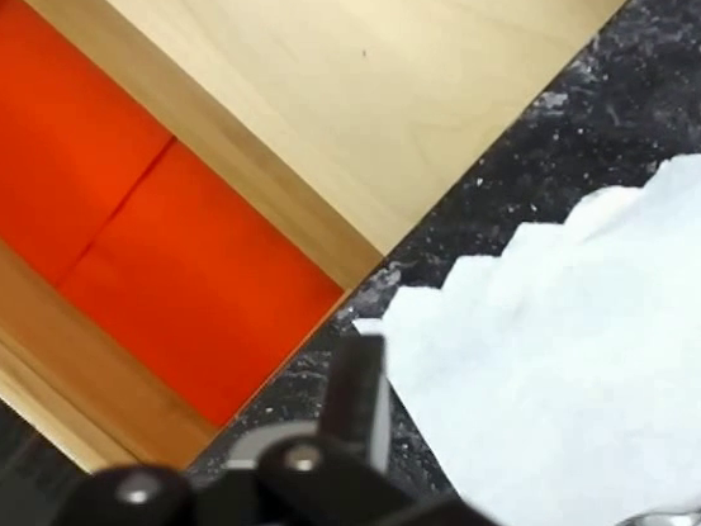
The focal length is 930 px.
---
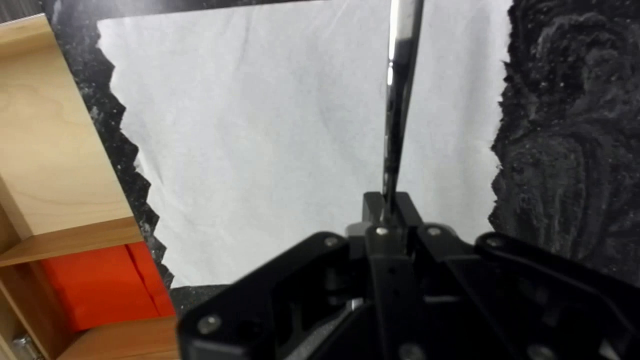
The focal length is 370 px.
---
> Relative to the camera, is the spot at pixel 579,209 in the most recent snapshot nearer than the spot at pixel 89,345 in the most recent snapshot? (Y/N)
Y
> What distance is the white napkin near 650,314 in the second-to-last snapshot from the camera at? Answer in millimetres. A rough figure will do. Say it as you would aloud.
three hundred twenty-six millimetres
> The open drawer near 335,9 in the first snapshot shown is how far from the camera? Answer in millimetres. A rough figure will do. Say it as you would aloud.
four hundred eighty-nine millimetres
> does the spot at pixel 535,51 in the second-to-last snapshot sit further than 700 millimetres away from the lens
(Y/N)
N
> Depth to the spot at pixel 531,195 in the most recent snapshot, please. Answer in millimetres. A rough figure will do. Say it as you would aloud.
two hundred fifty-six millimetres
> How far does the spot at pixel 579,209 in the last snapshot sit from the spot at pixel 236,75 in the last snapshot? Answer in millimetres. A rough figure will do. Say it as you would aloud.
two hundred fifty-two millimetres
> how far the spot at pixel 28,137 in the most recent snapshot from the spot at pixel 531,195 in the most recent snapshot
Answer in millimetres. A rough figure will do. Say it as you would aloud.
five hundred thirteen millimetres
